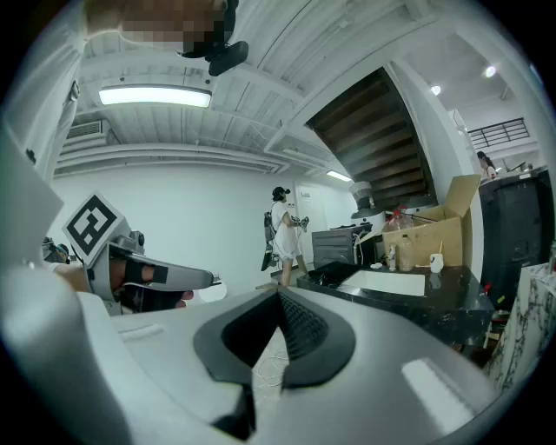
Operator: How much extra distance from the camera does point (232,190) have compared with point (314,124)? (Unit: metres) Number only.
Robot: 0.63
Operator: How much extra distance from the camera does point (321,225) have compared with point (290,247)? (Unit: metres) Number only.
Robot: 1.85
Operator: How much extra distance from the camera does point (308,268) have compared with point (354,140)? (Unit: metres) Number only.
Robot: 1.32
